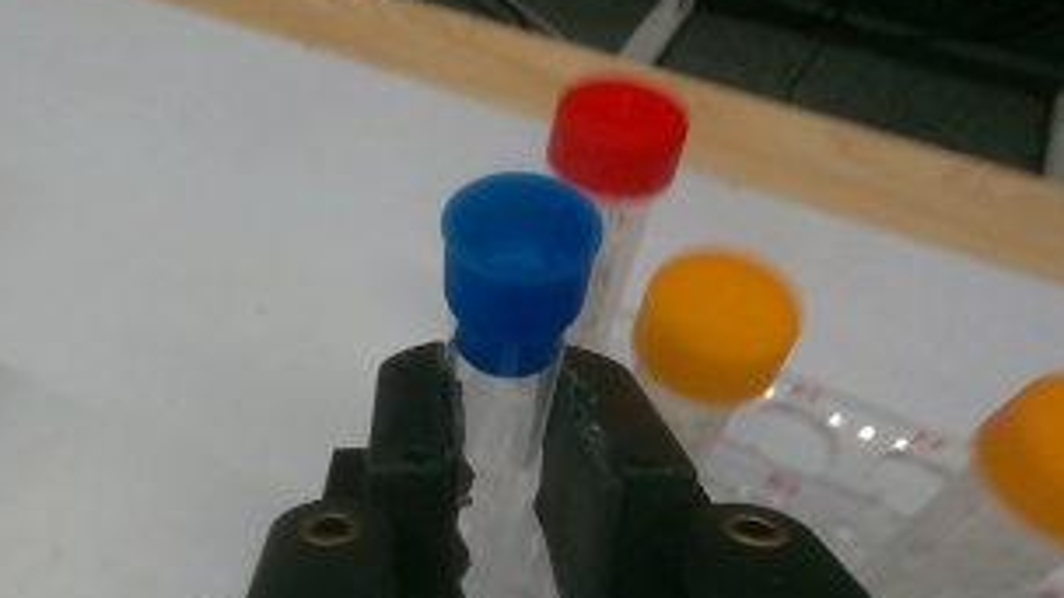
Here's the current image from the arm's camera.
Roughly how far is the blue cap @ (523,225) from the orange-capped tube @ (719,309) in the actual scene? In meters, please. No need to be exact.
0.05 meters or so.

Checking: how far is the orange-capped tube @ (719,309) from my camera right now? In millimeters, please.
The depth is 101 millimeters.

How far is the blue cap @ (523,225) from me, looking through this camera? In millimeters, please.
It's roughly 64 millimeters from the lens.

